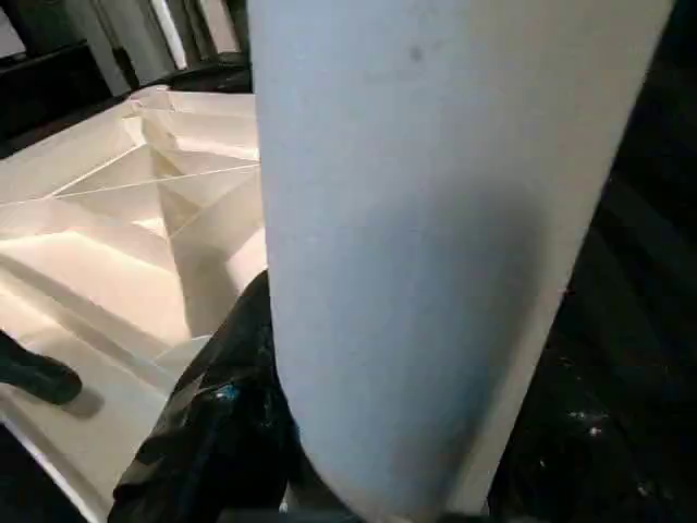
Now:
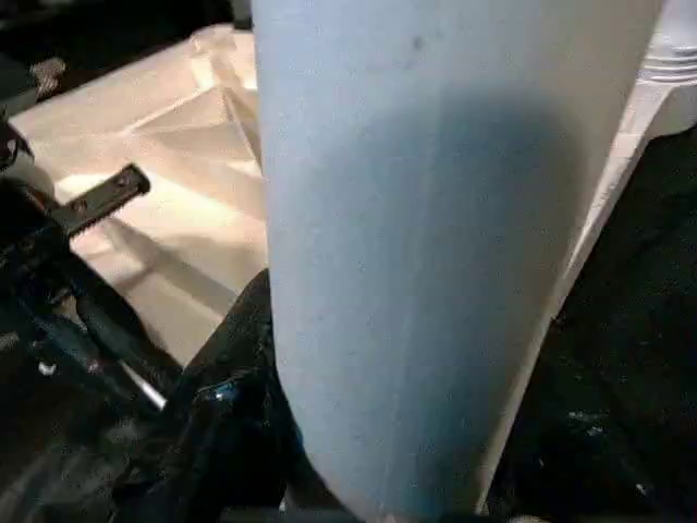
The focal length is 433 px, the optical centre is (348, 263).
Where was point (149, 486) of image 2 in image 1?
on the gripper
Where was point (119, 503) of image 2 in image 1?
on the gripper
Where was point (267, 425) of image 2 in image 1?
on the gripper
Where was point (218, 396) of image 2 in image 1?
on the gripper
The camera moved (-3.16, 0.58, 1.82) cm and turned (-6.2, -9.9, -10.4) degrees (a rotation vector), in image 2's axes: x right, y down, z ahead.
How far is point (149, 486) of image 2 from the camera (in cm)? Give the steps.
Same point in image 1: it moves with the camera, so can't triangulate
Depth ≈ 5.3 cm
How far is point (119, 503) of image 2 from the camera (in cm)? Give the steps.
Same point in image 1: it moves with the camera, so can't triangulate
Depth ≈ 5.2 cm
